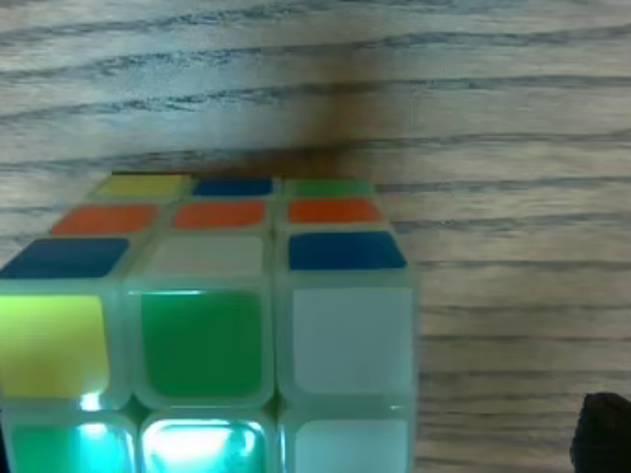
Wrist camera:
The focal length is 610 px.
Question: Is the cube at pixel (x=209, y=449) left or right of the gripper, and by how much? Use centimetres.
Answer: left 1.0 centimetres

